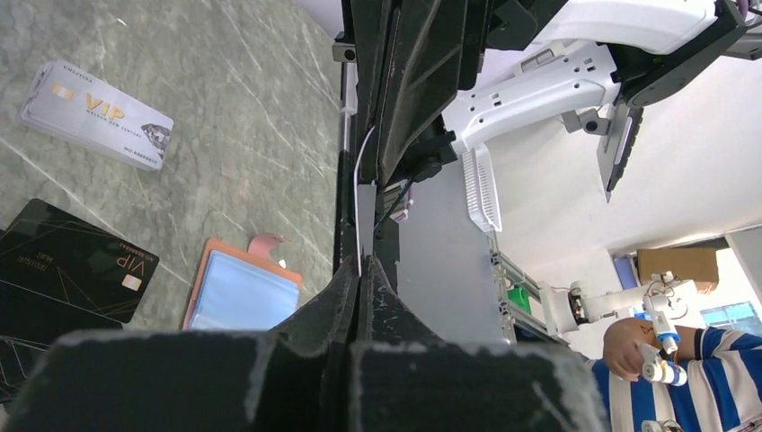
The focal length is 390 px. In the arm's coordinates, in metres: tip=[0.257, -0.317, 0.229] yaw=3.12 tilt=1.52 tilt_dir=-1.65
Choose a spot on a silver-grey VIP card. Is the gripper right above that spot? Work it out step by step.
Silver-grey VIP card: at (96, 116)
Spot straight below the gripper: (136, 356)
Offset right in the image: about -0.088 m
Offset up in the image: about 0.154 m
Image right, in the arm's axes = (cos(yaw), sin(yaw)) = (cos(3.12), sin(3.12)) = (-1.000, 0.022)
Image up, in the arm's axes = (-sin(yaw), cos(yaw)) = (-0.022, -1.000)
Move = offset right * image right + offset up * image up = -0.088 * (-1.000, 0.022) + 0.154 * (-0.022, -1.000) = (0.085, -0.156) m
Target = tip + move = (0.257, -0.317) + (0.085, -0.156) = (0.342, -0.473) m
Length of the move = sqrt(0.085^2 + (-0.156)^2) = 0.178 m
Lined up (within 0.02 m)? 0.178 >= 0.02, so no
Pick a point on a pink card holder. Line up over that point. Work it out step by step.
Pink card holder: at (243, 292)
Spot straight below the gripper: (136, 356)
Offset right in the image: about 0.067 m
Offset up in the image: about 0.069 m
Image right, in the arm's axes = (cos(yaw), sin(yaw)) = (cos(3.12), sin(3.12)) = (-1.000, 0.022)
Image up, in the arm's axes = (-sin(yaw), cos(yaw)) = (-0.022, -1.000)
Move = offset right * image right + offset up * image up = 0.067 * (-1.000, 0.022) + 0.069 * (-0.022, -1.000) = (-0.069, -0.068) m
Target = tip + move = (0.257, -0.317) + (-0.069, -0.068) = (0.188, -0.385) m
Length of the move = sqrt((-0.069)^2 + (-0.068)^2) = 0.097 m
Already lined up (within 0.02 m)? 0.097 >= 0.02, so no
